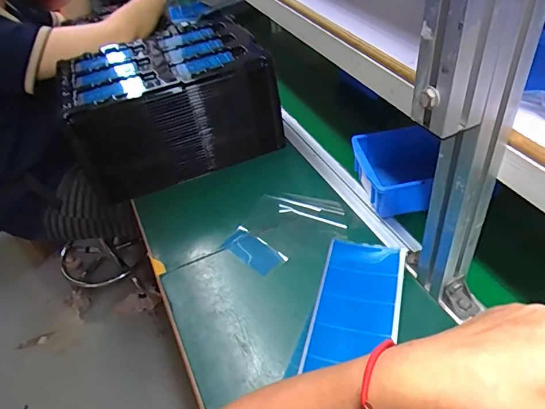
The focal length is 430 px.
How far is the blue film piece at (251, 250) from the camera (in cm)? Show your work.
Edges: (237, 227), (287, 261)
Real size ≈ 8.8 cm
Size in the image = √((287 − 237)² + (261 − 227)²) = 60 px
Depth = focal length × real size ÷ size in the image = 430 × 8.8 ÷ 60 = 63.1 cm
